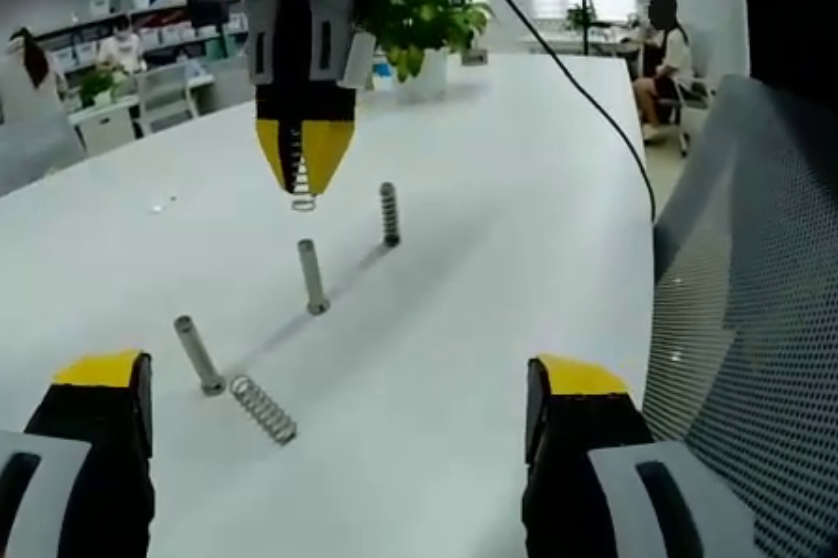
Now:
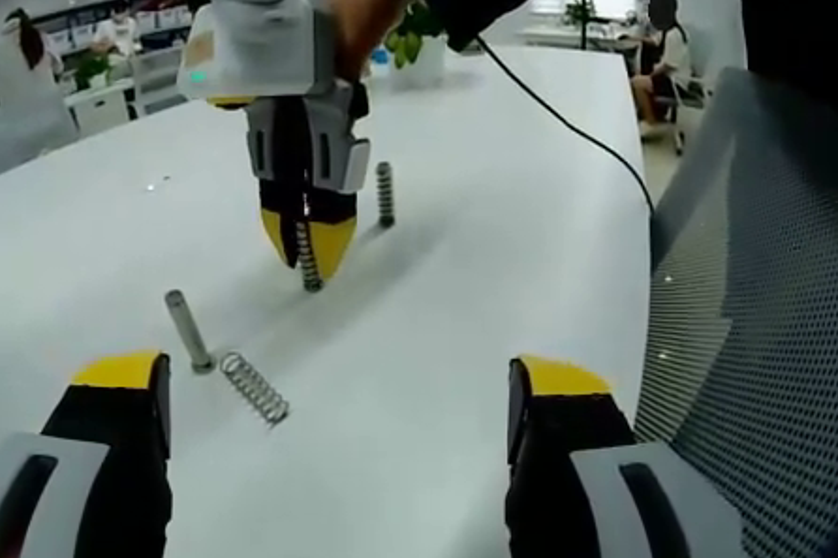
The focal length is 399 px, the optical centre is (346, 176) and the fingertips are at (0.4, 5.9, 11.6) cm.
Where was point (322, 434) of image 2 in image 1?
[332, 454]
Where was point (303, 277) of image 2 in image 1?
[308, 300]
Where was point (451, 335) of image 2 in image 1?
[459, 350]
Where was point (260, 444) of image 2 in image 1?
[269, 463]
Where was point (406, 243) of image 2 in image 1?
[412, 261]
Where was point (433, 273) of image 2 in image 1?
[440, 288]
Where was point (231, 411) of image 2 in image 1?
[241, 432]
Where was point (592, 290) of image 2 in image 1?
[597, 301]
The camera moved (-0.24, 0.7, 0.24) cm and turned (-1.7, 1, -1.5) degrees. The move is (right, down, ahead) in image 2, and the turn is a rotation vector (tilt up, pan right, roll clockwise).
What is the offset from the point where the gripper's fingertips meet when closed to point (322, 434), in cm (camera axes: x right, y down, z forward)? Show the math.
Same point in image 1: (332, 454)
Lens distortion: too large to triangulate
Depth by eye ≈ 17.0 cm
Right of the camera ≈ -1.2 cm
Down from the camera ≈ 13.0 cm
Offset = (right, down, depth) − fingertips = (-1.2, 13.0, 17.0) − (0.4, 5.9, 11.6) = (-1.6, 7.1, 5.4) cm
Between the fingers? no
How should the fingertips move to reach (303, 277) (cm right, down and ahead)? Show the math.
Same point in image 1: (308, 300)
Lens distortion: small
Corrected for the turn = (308, 300) rotated by (1.7, -1, 1.5) degrees = (298, 286)
Shift in y = 286 − 277 = 9 px, too small to triangulate
Depth by eye ≈ 28.2 cm
Right of the camera ≈ -3.1 cm
Down from the camera ≈ 7.3 cm
Offset = (right, down, depth) − fingertips = (-3.1, 7.3, 28.2) − (0.4, 5.9, 11.6) = (-3.5, 1.4, 16.6) cm
Between the fingers? no
